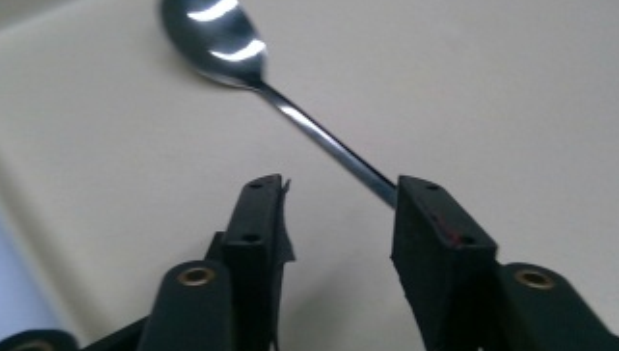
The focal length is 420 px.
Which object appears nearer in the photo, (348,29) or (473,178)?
(473,178)

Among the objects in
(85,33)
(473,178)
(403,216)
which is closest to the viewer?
(403,216)

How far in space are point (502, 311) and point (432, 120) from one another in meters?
0.11

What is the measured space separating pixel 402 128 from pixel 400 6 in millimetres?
74

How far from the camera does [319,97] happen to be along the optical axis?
0.17 m

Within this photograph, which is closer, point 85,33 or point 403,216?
point 403,216

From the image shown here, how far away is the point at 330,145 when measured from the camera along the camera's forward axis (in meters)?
0.16

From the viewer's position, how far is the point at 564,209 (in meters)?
0.15

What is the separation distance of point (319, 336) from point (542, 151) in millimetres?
114

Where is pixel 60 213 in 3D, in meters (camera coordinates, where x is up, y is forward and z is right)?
(-0.012, 0.134, -0.082)

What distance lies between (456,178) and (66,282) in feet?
0.44

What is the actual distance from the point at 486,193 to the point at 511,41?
0.09 m

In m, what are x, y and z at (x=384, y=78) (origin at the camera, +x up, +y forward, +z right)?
(0.041, 0.179, 0.032)

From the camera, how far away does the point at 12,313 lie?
0.12 meters

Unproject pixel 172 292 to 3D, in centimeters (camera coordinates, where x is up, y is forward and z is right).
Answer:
(-1.8, 6.4, -2.1)

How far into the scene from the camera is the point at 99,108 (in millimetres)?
158

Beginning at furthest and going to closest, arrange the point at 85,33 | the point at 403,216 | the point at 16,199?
the point at 85,33 → the point at 16,199 → the point at 403,216

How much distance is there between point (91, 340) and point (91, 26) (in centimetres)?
13.4

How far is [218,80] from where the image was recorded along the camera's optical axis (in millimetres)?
167

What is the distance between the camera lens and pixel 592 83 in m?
0.19

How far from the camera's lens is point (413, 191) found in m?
0.09

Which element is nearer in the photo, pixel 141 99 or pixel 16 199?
pixel 16 199

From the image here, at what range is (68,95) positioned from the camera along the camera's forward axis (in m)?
0.16
